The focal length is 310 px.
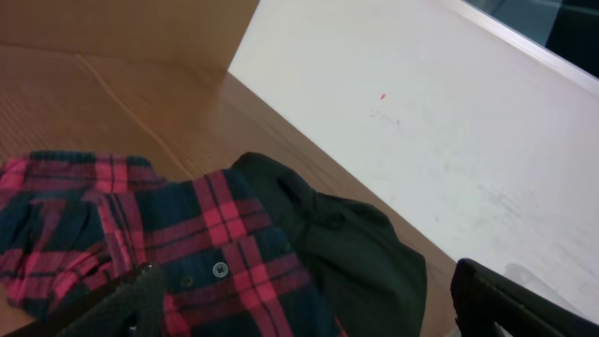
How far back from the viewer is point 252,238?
24.1 centimetres

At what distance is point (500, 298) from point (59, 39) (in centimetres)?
55.4

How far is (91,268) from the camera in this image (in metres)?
0.190

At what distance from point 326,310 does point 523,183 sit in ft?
1.468

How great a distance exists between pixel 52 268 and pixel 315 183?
38.8cm

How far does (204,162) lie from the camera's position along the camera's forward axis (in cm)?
40.5

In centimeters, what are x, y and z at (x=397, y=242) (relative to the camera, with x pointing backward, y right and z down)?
(-39.2, 12.4, 9.5)

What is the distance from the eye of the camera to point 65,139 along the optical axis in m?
0.309

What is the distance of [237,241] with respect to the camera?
236 mm

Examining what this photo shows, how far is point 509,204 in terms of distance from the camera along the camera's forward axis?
20.50 inches

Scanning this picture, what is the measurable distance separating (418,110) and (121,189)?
499 millimetres

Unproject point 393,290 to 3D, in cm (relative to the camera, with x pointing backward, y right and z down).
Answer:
(-30.6, 9.3, 12.3)

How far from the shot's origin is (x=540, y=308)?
6.3 cm

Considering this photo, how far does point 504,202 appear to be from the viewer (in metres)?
0.523

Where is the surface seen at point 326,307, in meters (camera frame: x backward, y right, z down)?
(-0.250, 0.020, 0.114)

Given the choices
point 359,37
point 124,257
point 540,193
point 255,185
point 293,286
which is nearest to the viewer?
point 124,257

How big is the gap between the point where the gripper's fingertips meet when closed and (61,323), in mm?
59

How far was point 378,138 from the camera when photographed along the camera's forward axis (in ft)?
1.978

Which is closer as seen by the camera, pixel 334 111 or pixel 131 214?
pixel 131 214

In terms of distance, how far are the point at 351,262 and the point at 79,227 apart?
0.775ft

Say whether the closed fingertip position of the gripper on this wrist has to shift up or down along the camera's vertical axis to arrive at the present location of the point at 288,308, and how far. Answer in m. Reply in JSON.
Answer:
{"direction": "down", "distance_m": 0.072}

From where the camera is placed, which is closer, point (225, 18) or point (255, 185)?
point (255, 185)

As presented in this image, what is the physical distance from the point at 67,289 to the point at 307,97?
547mm

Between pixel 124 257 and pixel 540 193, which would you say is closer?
pixel 124 257

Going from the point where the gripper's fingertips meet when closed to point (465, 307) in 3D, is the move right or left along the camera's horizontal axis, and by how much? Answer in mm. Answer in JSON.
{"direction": "right", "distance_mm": 49}

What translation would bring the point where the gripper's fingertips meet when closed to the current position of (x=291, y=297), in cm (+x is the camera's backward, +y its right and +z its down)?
(-14.0, -0.7, 6.5)

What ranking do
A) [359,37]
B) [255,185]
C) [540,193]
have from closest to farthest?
[255,185] < [540,193] < [359,37]
